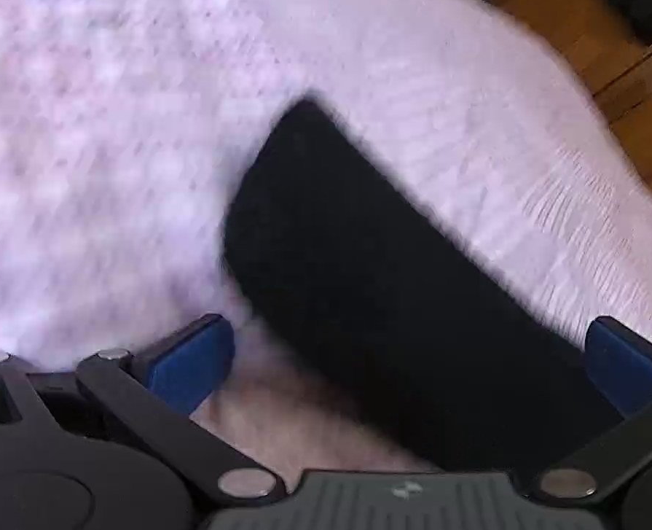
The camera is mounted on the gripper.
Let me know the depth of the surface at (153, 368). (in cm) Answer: 10.9 centimeters.
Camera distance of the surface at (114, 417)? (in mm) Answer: 84 millimeters.
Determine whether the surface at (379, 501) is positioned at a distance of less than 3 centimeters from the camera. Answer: No.
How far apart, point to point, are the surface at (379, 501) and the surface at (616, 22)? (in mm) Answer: 3459 millimeters.
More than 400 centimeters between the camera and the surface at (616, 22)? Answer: No.
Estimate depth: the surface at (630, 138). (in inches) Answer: 97.6 inches.
